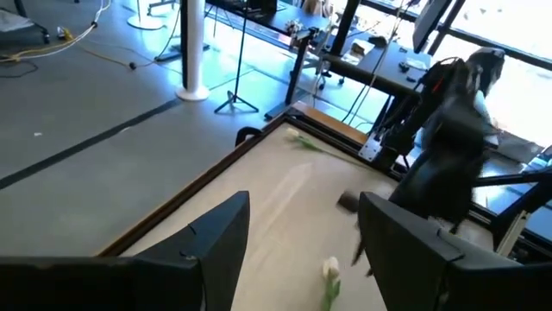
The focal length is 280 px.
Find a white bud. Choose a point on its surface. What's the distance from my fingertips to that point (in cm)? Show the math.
Where the fingertips would meet: pixel (304, 207), depth ≈ 11.0 cm
White bud: pixel (330, 266), depth ≈ 62.0 cm
Ahead = object depth − fingertip depth = 62.0 − 11.0 = 51.0 cm
Right of the fingertips ≈ 10.6 cm
Down from the fingertips ≈ 22.1 cm
Distance = √(ahead² + right² + down²) = √(51.0² + 10.6² + 22.1²) = 56.6 cm
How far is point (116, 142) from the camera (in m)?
1.955
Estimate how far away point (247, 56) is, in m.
3.494
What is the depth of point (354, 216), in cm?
74.7
